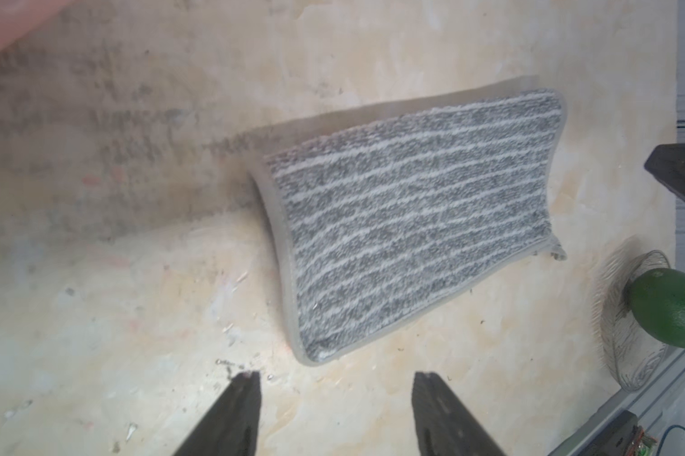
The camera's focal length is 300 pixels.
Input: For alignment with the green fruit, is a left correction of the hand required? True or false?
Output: false
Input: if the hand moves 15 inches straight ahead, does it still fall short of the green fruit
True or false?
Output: false
